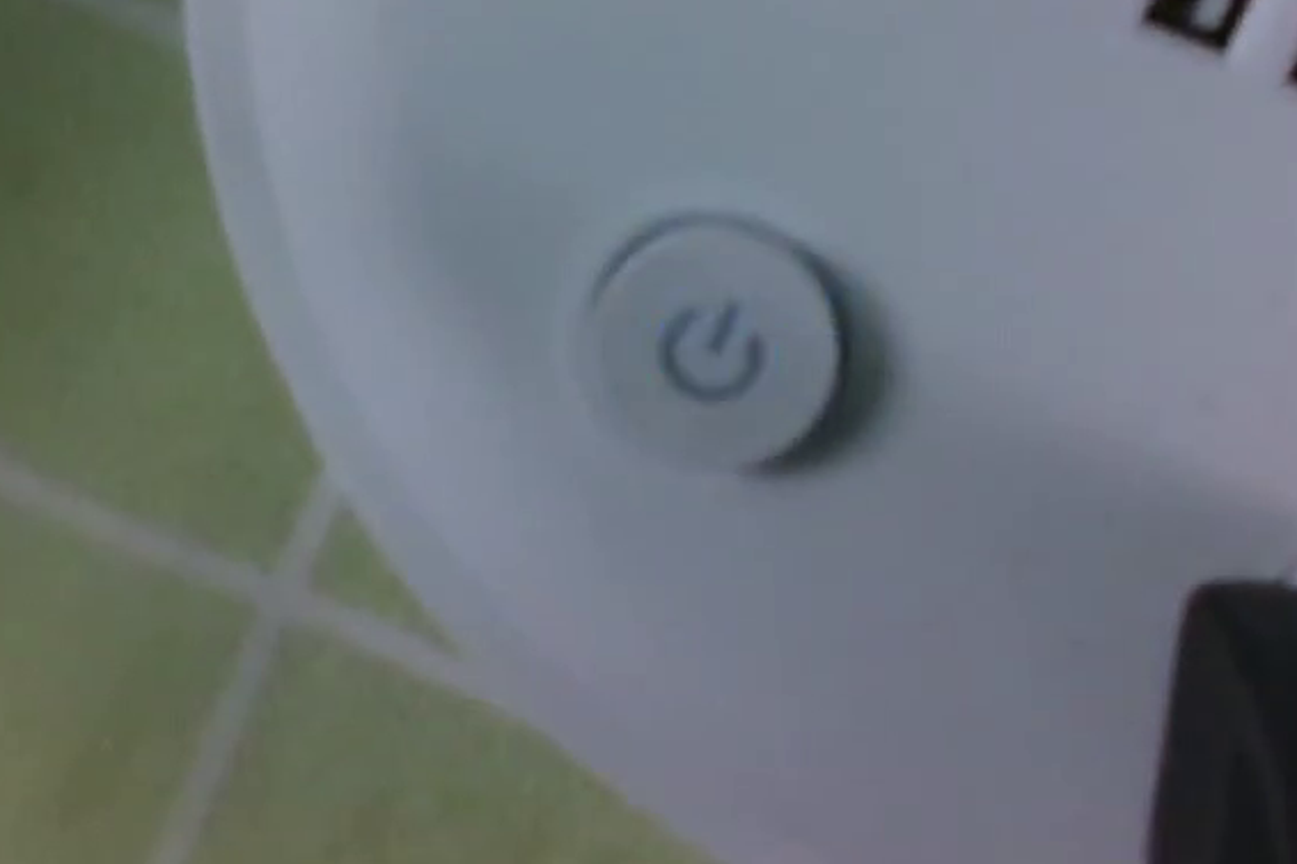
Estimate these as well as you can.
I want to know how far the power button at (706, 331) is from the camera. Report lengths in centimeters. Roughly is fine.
Around 12 centimeters

